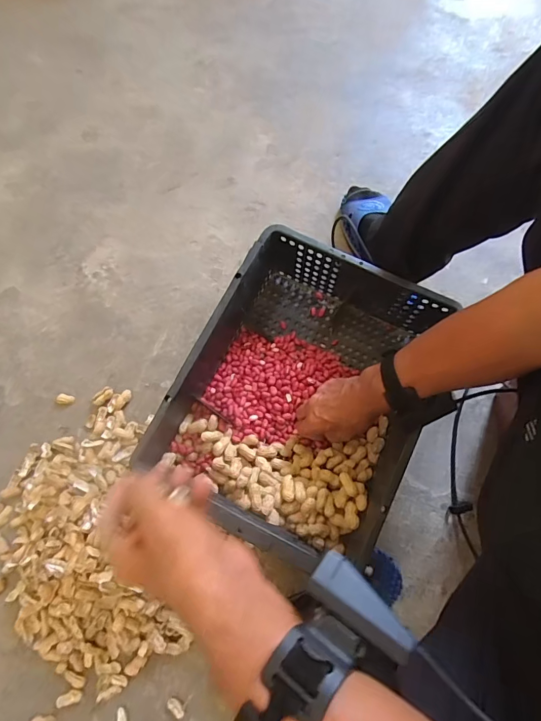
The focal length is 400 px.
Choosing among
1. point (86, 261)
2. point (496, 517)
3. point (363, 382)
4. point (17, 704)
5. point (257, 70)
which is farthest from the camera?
point (257, 70)

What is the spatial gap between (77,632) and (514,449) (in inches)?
23.03

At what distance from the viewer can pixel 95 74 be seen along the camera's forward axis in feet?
2.754

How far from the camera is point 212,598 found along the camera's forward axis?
0.232 m

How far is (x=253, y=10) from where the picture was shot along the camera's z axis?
878 millimetres

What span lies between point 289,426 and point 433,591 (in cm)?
31.1

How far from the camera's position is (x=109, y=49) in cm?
85.1

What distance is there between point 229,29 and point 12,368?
812 mm

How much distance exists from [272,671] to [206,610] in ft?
0.152

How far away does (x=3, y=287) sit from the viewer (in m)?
0.719

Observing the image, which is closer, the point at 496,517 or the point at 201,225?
the point at 496,517

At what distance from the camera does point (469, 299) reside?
722 mm

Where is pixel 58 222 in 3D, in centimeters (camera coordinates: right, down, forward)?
(-39.2, -25.5, 75.4)

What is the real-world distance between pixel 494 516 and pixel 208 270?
1.882 feet

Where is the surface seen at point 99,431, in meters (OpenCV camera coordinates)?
(-0.268, 0.112, 0.635)

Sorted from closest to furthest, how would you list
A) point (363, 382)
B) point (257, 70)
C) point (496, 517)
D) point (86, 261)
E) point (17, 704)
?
1. point (496, 517)
2. point (363, 382)
3. point (17, 704)
4. point (86, 261)
5. point (257, 70)

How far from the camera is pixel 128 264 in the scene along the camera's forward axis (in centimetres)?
73.3

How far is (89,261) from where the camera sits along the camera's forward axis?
73.4 cm

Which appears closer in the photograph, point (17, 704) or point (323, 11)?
point (17, 704)

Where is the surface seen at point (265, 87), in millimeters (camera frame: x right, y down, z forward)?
(-9, -565, 839)

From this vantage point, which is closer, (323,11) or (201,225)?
(201,225)

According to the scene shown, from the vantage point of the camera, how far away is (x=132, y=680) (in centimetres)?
54.7

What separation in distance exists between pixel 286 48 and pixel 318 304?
576 mm
